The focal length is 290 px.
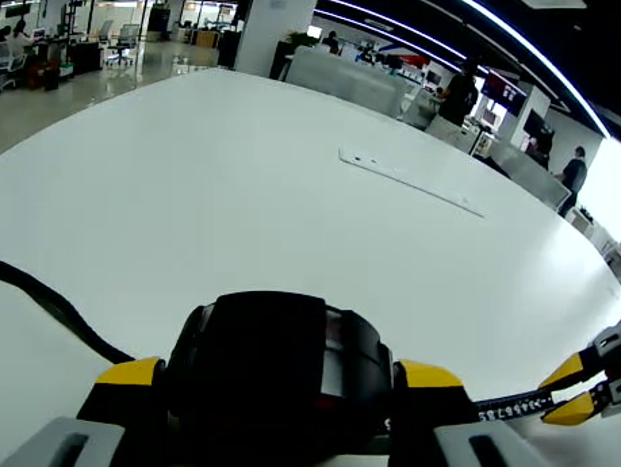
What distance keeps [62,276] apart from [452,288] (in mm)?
338

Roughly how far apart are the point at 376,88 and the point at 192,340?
3.589 feet

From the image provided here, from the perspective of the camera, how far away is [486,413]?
0.466 feet

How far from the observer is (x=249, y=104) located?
0.548 m

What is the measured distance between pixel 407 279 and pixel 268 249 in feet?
0.430

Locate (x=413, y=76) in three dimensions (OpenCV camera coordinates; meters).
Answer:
(2.297, -3.421, 5.318)

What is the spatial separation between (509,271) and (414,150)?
0.417 metres

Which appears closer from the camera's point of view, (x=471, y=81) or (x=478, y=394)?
(x=478, y=394)

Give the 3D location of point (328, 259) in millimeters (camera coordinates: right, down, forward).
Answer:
(15, 22, 242)

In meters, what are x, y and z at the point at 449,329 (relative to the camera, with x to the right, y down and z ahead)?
(0.122, 0.083, 0.218)

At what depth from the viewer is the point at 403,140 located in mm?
722

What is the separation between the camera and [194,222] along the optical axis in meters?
0.224

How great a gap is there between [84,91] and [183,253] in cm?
377.4

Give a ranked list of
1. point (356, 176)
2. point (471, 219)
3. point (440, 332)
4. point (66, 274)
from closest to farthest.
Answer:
point (66, 274) < point (440, 332) < point (356, 176) < point (471, 219)

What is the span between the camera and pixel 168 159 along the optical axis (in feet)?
0.953

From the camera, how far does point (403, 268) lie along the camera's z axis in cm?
26.4

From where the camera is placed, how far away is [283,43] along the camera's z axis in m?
4.035

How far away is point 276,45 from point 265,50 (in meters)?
0.222

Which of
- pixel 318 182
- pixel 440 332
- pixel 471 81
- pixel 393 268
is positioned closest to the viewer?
pixel 440 332

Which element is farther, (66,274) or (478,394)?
(478,394)

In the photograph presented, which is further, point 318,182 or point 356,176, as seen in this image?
point 356,176

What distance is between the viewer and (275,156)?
0.373m

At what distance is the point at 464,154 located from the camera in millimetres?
949
